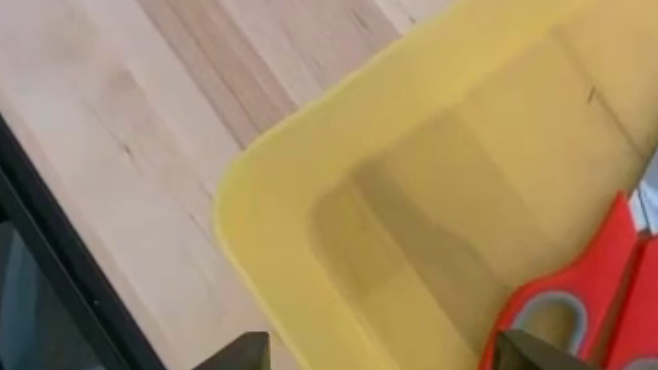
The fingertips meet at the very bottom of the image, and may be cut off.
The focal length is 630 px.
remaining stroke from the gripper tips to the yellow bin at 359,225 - 114 millimeters
